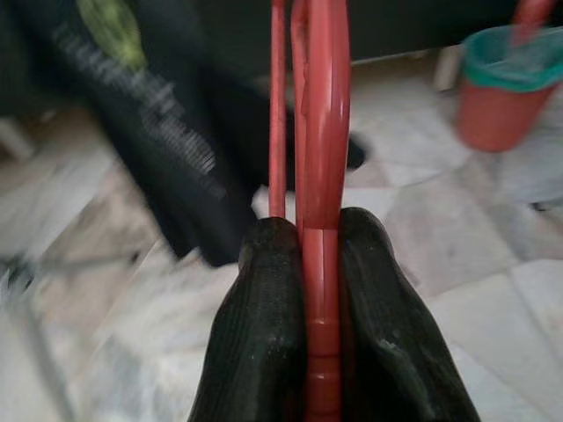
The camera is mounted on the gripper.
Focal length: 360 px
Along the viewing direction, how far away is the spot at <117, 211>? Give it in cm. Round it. It's about 107 centimeters away.
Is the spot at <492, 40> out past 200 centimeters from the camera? no
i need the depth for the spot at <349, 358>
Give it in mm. Its depth is about 62 millimeters.
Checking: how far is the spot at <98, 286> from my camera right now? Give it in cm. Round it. About 90 centimeters from the camera.
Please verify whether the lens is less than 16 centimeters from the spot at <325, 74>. yes
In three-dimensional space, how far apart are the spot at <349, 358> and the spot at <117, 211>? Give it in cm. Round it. That's roughly 113 centimeters.
